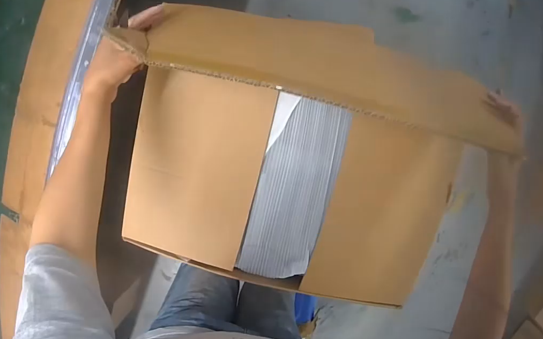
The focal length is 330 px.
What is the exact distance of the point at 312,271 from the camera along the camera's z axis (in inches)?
20.67

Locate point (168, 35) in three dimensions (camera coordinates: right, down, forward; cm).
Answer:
(-11.5, -15.3, 34.1)

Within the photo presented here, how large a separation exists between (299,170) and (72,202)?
0.323 m

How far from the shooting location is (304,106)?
1.565 feet

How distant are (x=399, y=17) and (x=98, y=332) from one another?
1.203 metres

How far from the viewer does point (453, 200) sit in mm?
1257

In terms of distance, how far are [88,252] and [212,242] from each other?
0.849 ft

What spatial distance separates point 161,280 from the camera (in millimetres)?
1309

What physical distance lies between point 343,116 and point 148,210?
34.2cm

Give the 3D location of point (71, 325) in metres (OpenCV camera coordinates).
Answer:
(-0.138, 0.121, 0.190)

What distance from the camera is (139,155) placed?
19.61 inches

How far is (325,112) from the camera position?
0.476 meters

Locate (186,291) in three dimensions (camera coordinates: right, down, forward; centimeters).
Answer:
(-16.6, 25.8, 63.5)

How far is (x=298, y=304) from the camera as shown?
0.935m

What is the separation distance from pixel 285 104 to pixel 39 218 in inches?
14.13

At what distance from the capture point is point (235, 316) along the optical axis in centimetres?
64.9

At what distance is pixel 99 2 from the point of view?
1.237 feet
